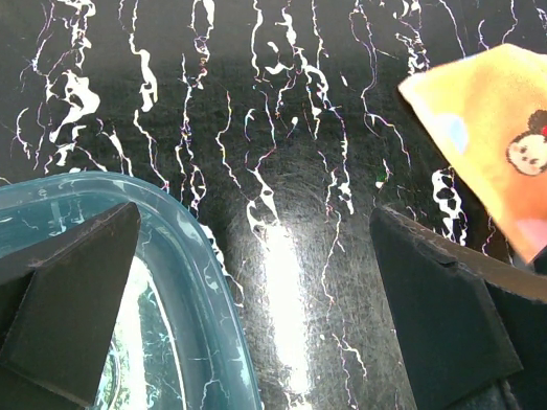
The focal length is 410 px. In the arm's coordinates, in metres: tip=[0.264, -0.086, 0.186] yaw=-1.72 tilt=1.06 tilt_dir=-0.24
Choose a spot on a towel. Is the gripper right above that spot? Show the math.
Towel: at (505, 111)
Where the gripper would land: (220, 229)
Gap right in the image ≈ 0.245 m
Gap up in the image ≈ 0.106 m
Image right, in the arm's axes = (cos(yaw), sin(yaw)) = (cos(-1.72), sin(-1.72)) = (-0.149, -0.989)
Image up, in the arm's axes = (-sin(yaw), cos(yaw)) = (0.989, -0.149)
Move = gap right * image right + gap up * image up = 0.245 * (-0.149, -0.989) + 0.106 * (0.989, -0.149) = (0.068, -0.258) m
Goal = tip + move = (0.264, -0.086) + (0.068, -0.258) = (0.332, -0.344) m
Length of the move = sqrt(0.068^2 + (-0.258)^2) = 0.267 m
Lined up (within 0.02 m)? 0.267 >= 0.02, so no
